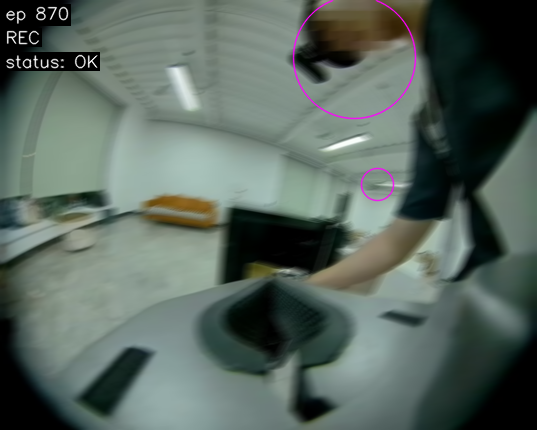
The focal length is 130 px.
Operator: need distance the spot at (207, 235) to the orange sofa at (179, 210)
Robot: 102 cm.
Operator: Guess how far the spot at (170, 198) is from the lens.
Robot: 291 cm.
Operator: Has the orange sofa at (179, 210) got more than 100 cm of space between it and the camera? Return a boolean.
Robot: True
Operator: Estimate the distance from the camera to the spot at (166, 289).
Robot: 101 cm.
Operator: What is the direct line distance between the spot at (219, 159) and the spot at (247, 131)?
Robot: 116 cm.
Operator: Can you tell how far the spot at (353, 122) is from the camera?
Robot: 201 cm.
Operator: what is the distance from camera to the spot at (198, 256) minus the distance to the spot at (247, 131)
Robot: -134 cm.
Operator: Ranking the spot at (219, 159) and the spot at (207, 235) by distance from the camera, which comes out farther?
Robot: The spot at (219, 159).
